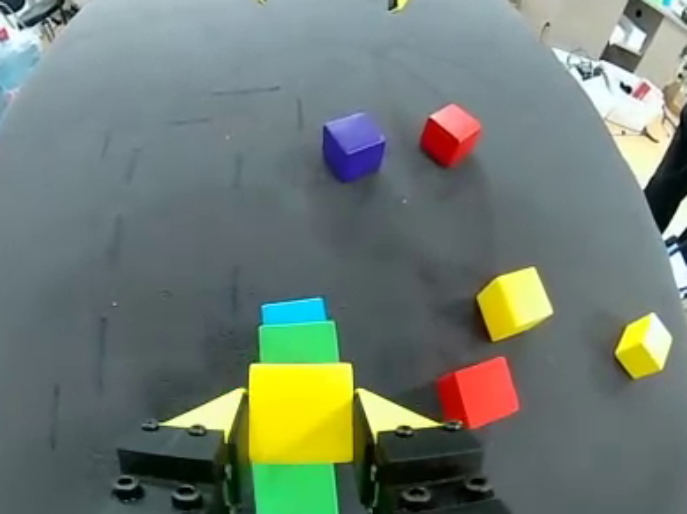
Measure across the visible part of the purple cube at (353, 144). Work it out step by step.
Physical size ≈ 4.2 cm
Edge pixels: (344, 116), (363, 175)
Size in pixels = √((363 - 344)² + (175 - 116)²) = 62 px
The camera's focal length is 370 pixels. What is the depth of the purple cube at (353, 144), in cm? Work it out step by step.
Distance = focal length · physical size / size in pixels = 370 · 4.2 / 62 = 25.1 cm
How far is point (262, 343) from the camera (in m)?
0.14
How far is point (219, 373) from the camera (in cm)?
19.6
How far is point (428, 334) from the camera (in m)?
0.20
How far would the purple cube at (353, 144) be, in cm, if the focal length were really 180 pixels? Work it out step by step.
Distance = focal length · physical size / size in pixels = 180 · 4.2 / 62 = 12.2 cm
